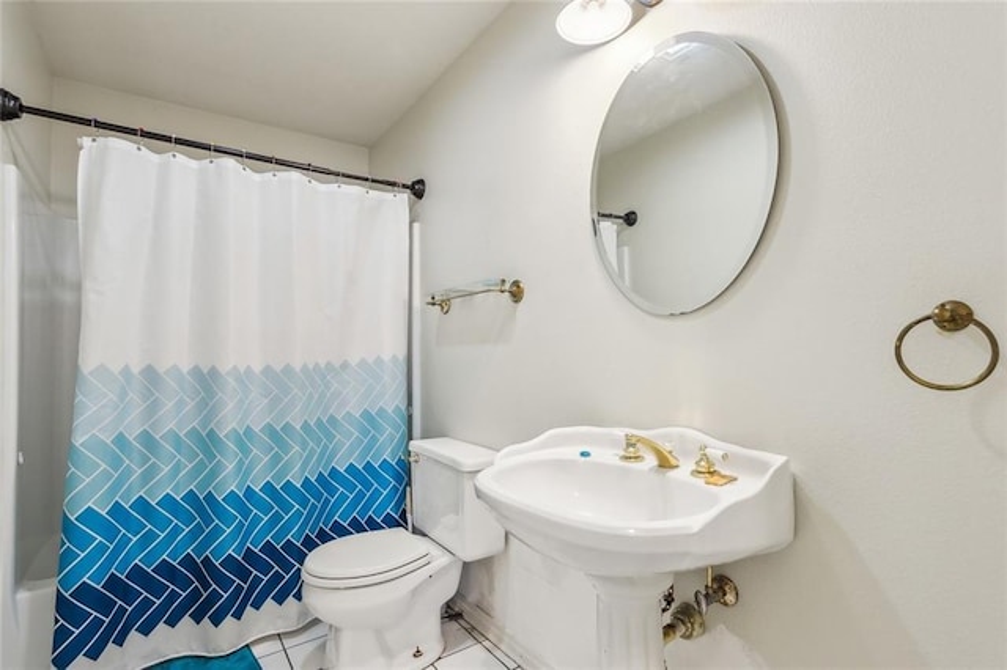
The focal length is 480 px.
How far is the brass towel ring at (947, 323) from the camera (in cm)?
74.7
